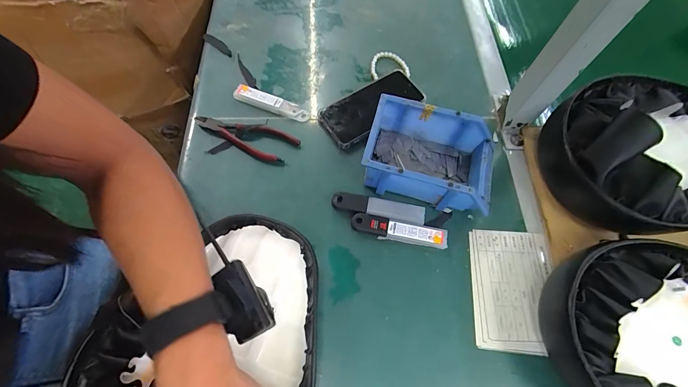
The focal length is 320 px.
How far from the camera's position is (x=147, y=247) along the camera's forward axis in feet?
0.815

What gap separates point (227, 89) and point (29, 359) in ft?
1.370

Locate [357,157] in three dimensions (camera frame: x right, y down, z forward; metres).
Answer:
(0.021, -0.056, 0.491)

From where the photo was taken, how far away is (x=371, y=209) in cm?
44.4

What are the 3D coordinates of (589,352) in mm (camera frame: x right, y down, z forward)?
(256, 166, 331)

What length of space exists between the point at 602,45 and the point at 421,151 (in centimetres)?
24.3

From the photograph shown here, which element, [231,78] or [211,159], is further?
[231,78]

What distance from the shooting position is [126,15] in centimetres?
58.7

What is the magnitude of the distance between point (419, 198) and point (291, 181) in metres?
0.188

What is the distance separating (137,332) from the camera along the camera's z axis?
312mm

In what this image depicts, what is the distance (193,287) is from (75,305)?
0.674 ft

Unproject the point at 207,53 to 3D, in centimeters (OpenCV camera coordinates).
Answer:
(-24.5, -25.3, 57.4)

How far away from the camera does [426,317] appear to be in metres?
0.396

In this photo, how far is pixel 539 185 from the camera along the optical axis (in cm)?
47.4

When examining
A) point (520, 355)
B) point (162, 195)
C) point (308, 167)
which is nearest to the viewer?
point (162, 195)

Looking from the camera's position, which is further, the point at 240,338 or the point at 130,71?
the point at 130,71

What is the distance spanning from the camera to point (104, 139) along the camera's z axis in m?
0.253

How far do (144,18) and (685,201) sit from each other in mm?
884

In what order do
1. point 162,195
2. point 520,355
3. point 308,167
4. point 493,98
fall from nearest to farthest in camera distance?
point 162,195 < point 520,355 < point 308,167 < point 493,98

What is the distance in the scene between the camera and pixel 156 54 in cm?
64.3

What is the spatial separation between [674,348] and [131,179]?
55.8 cm

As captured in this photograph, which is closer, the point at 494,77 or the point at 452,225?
the point at 452,225

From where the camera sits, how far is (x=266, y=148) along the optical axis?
19.13 inches
